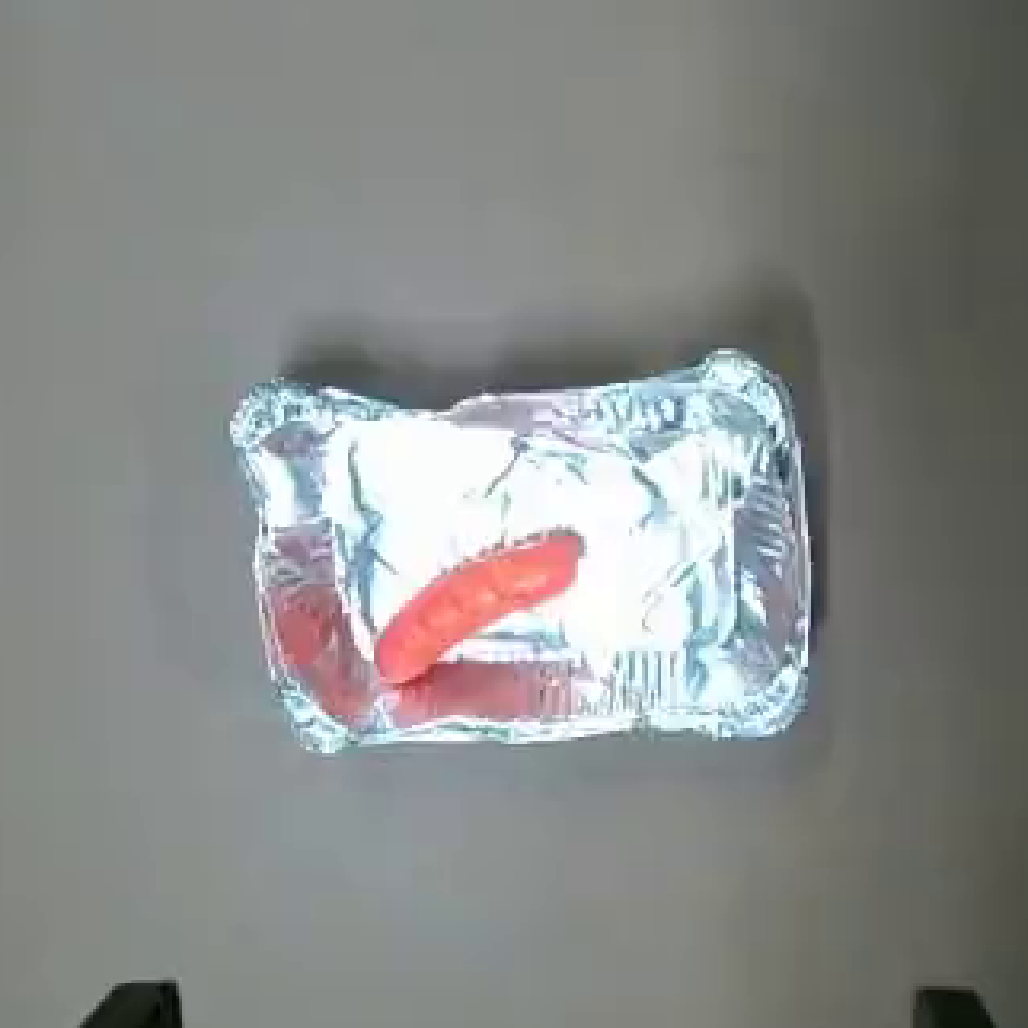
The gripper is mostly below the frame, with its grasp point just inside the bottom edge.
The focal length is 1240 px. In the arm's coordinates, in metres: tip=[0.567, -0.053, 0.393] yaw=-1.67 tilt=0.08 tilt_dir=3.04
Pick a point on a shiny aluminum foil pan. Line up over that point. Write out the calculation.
Shiny aluminum foil pan: pixel (729, 461)
Where the gripper would land: (617, 540)
Offset right in the image ≈ 0.047 m
Offset up in the image ≈ 0.035 m
Image right, in the arm's axes = (cos(yaw), sin(yaw)) = (cos(-1.67), sin(-1.67)) = (-0.099, -0.995)
Image up, in the arm's axes = (-sin(yaw), cos(yaw)) = (0.995, -0.099)
Move = offset right * image right + offset up * image up = 0.047 * (-0.099, -0.995) + 0.035 * (0.995, -0.099) = (0.030, -0.050) m
New position = tip + move = (0.567, -0.053) + (0.030, -0.050) = (0.597, -0.103) m
Length of the move = sqrt(0.030^2 + (-0.050)^2) = 0.058 m
Lined up already (within 0.02 m)? 0.058 >= 0.02, so no
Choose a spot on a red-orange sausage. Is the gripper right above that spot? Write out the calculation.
Red-orange sausage: pixel (480, 608)
Where the gripper would land: (617, 540)
Offset right in the image ≈ -0.059 m
Offset up in the image ≈ -0.028 m
Image right, in the arm's axes = (cos(yaw), sin(yaw)) = (cos(-1.67), sin(-1.67)) = (-0.099, -0.995)
Image up, in the arm's axes = (-sin(yaw), cos(yaw)) = (0.995, -0.099)
Move = offset right * image right + offset up * image up = -0.059 * (-0.099, -0.995) + (-0.028) * (0.995, -0.099) = (-0.022, 0.061) m
New position = tip + move = (0.567, -0.053) + (-0.022, 0.061) = (0.545, 0.008) m
Length of the move = sqrt((-0.022)^2 + 0.061^2) = 0.065 m
Lined up (within 0.02 m)? 0.065 >= 0.02, so no
